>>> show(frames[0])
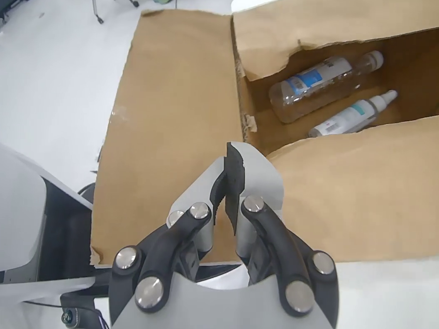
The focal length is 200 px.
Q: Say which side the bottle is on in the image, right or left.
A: Right
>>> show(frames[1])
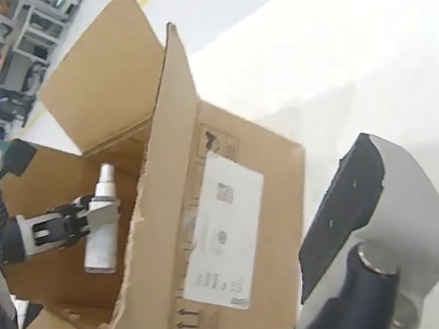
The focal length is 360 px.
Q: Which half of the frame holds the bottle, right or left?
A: Left
